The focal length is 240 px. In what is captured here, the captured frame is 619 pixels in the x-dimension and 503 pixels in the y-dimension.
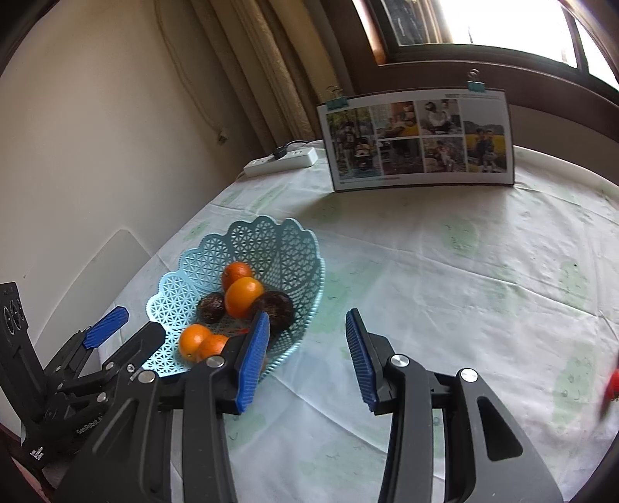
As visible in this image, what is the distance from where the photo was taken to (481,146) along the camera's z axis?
0.796 feet

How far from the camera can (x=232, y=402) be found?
0.06m

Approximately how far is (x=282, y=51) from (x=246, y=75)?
0.588 feet

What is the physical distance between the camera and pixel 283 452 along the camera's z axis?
0.14 meters

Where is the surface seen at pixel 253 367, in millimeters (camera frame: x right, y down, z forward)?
(-21, 44, 84)

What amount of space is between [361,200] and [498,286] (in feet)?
0.73

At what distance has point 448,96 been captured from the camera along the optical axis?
228 millimetres

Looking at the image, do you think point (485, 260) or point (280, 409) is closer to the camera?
point (280, 409)

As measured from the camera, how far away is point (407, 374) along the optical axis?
0.223ft

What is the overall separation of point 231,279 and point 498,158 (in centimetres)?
39.3

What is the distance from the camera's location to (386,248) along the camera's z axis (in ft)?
0.83

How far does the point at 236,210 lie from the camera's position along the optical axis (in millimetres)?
449

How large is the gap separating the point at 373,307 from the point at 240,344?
0.481ft

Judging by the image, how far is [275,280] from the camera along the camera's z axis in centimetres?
26.8

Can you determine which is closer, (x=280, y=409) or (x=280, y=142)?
(x=280, y=409)

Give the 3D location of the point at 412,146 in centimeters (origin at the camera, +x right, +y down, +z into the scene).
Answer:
(14.9, -15.5, 28.8)

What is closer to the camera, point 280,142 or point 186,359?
point 186,359
